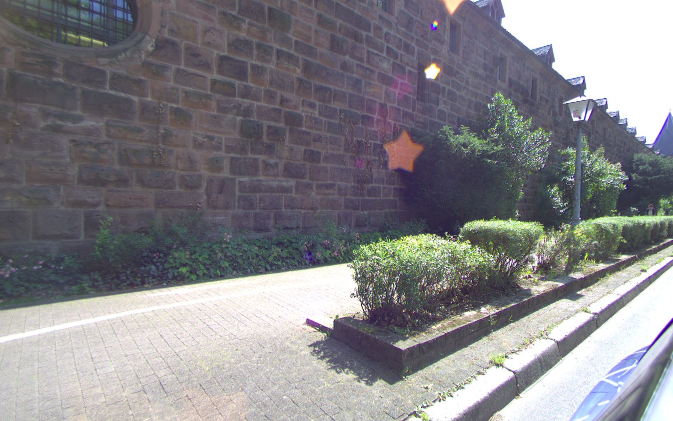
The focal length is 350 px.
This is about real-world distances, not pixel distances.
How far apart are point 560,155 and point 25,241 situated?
77.6ft

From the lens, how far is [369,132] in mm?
10256

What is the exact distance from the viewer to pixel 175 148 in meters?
6.68

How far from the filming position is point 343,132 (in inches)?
374

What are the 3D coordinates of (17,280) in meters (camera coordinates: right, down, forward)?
(-4.16, 0.88, 4.51)

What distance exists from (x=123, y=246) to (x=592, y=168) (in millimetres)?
20954

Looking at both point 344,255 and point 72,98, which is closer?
point 72,98

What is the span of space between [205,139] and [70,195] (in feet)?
8.04

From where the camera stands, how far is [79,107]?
564 centimetres

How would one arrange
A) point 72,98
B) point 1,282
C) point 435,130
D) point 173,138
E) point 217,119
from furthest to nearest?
1. point 435,130
2. point 217,119
3. point 173,138
4. point 72,98
5. point 1,282

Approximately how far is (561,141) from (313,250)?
2100 cm

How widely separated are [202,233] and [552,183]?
17880mm

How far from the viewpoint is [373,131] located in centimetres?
1035

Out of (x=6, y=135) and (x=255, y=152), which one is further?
(x=255, y=152)

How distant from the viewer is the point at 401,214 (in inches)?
450

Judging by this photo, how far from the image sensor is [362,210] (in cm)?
1021

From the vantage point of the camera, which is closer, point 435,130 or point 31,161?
point 31,161

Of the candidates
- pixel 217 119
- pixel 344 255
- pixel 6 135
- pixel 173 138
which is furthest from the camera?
pixel 344 255

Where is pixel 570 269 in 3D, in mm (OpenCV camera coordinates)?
(4172, 1011, 6298)

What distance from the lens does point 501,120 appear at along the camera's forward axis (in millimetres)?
12789

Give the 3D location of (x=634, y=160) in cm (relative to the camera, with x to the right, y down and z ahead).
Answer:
(2911, -468, 3444)

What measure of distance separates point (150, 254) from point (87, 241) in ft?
3.78

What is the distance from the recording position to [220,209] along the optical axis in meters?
7.31
